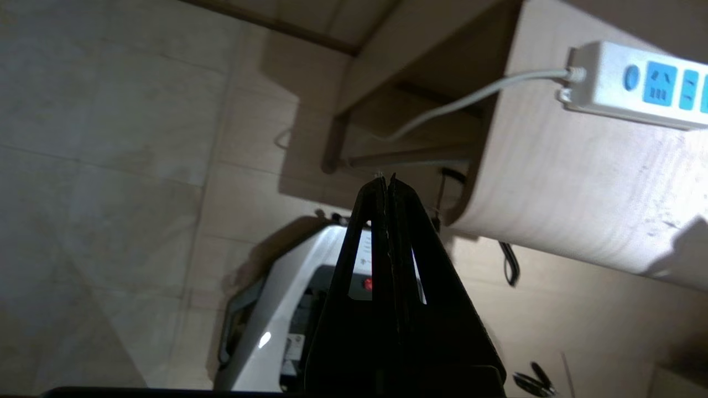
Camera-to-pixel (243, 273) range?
93.3 cm
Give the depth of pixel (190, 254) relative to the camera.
89.3 cm
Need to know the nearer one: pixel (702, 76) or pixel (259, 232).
Pixel (702, 76)
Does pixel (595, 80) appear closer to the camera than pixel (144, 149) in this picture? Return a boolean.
True
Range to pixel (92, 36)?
74.9 cm
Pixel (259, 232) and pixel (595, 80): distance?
79.0 cm
